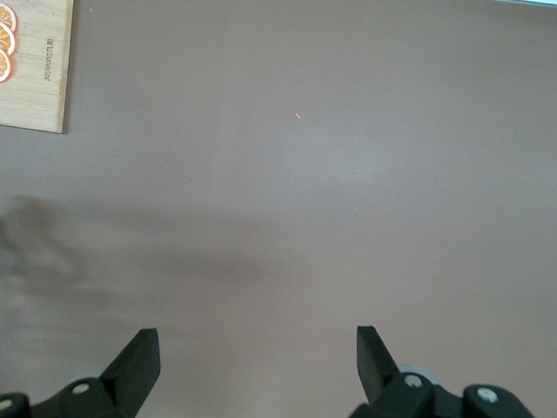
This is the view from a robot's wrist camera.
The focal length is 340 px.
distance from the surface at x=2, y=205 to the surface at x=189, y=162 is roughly 35cm
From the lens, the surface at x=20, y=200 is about 60cm away.
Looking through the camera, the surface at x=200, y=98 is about 59cm away.
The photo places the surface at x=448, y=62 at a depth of 58cm.
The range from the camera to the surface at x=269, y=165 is 60cm.
